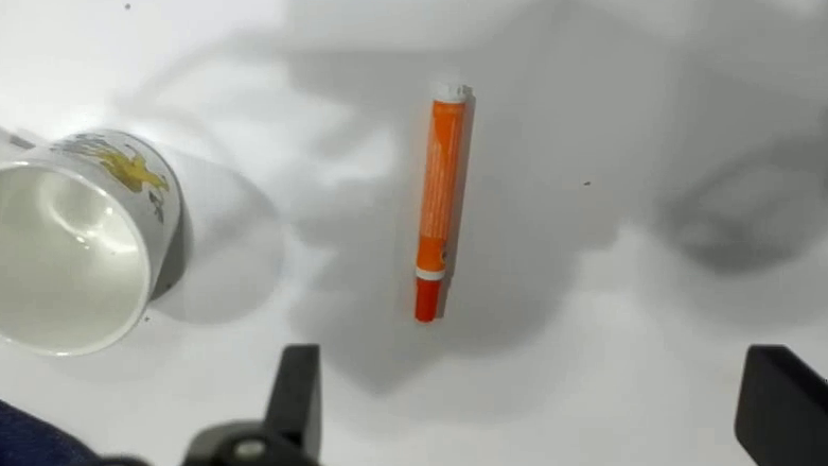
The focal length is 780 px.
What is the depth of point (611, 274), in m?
0.44
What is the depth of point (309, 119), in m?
0.40
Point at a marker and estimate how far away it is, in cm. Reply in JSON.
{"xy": [442, 188], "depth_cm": 39.9}
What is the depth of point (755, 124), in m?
0.40
